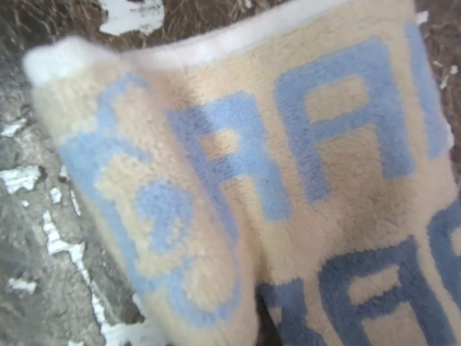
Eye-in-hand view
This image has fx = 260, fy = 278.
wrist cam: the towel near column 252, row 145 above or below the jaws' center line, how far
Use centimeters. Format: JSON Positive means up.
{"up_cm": 5.4}

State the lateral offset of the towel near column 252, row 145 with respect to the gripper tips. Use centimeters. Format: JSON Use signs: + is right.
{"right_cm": 0.9}

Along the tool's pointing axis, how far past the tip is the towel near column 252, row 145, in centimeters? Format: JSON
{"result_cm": 1.7}

